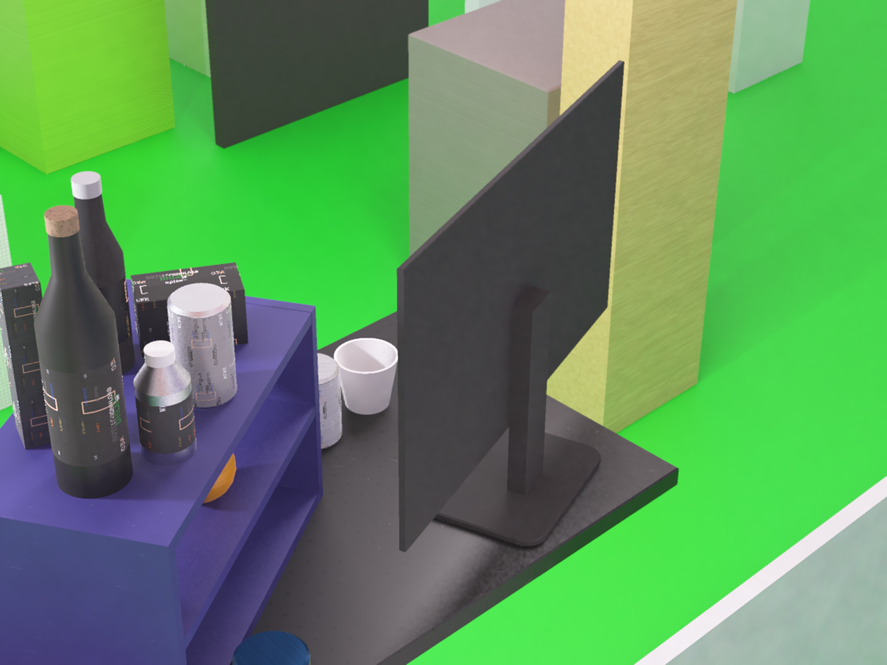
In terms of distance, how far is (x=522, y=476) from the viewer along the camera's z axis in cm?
211.4

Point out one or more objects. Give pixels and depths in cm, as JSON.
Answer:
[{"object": "box", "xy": [24, 352], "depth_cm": 168.9}, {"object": "can", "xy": [204, 341], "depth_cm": 176.2}]

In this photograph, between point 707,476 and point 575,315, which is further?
point 707,476

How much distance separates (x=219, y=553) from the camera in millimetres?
1815

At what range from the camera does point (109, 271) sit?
5.887 feet

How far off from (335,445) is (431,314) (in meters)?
0.498

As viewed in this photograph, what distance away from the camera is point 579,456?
2197 mm

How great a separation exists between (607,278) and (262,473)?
610mm

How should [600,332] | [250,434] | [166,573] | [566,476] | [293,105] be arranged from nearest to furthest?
[166,573] < [250,434] < [566,476] < [600,332] < [293,105]

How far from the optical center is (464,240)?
181.1 centimetres

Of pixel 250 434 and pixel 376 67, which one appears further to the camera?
pixel 376 67

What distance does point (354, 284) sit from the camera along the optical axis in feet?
13.555

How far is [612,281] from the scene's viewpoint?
3372mm

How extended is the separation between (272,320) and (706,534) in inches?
62.88

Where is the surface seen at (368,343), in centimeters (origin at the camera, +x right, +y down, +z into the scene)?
(-10.2, 1.5, 231.1)

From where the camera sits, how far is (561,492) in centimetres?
213.2

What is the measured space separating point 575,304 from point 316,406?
1.239 feet

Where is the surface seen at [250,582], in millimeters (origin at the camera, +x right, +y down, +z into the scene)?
(-226, 292, 1976)
